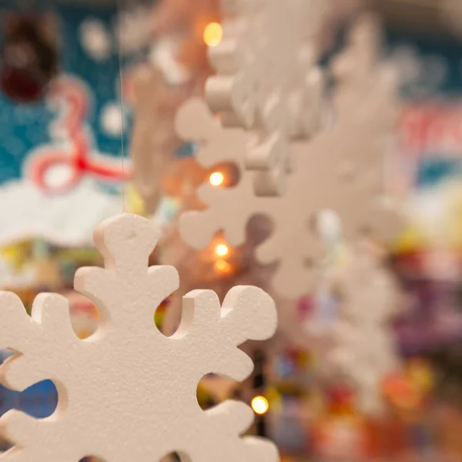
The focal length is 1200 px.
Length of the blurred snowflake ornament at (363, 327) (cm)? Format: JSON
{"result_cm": 27.0}
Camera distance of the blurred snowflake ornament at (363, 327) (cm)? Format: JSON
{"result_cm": 194.9}
